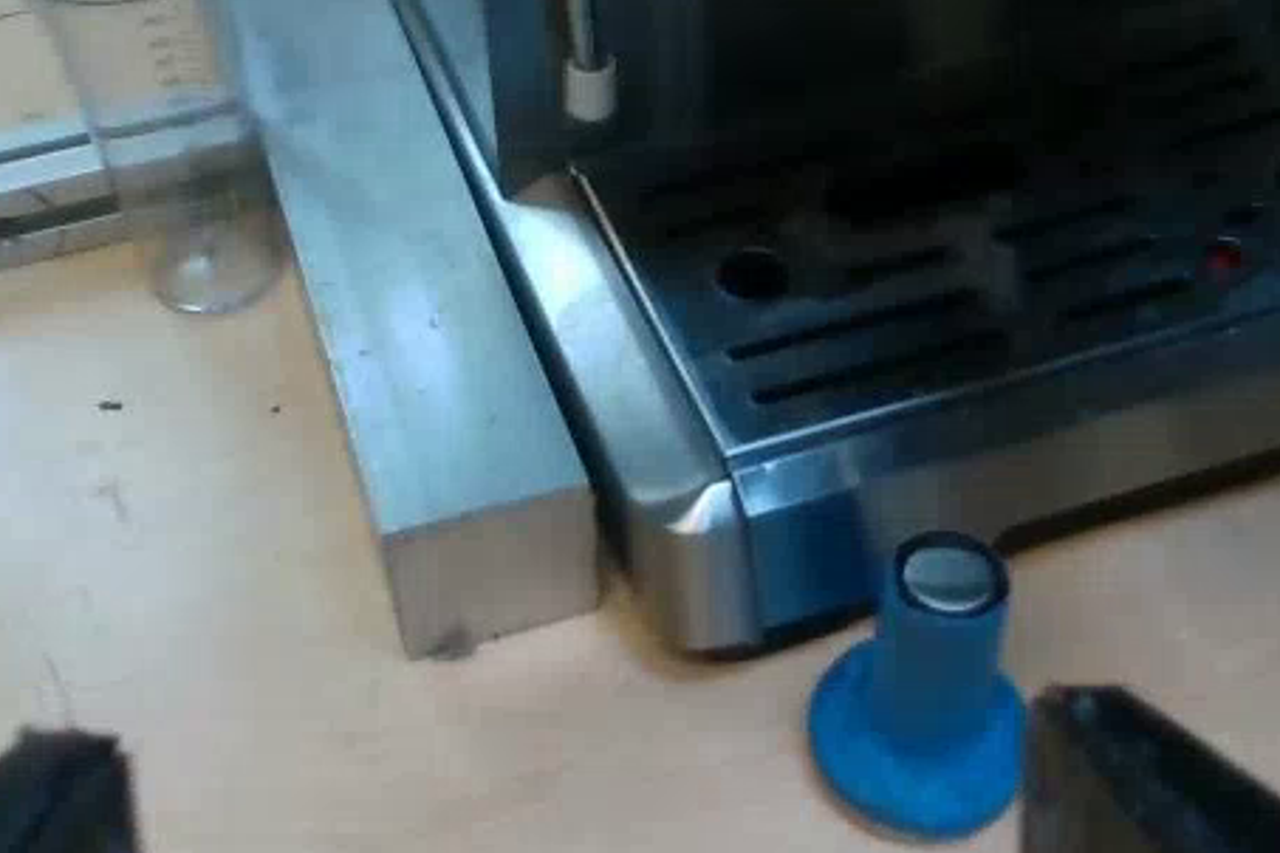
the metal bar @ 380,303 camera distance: 44.5 cm.
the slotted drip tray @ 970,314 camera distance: 41.9 cm.
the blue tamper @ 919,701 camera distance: 36.8 cm.
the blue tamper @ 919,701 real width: 4.6 cm.
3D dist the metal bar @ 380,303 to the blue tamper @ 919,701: 17.2 cm.
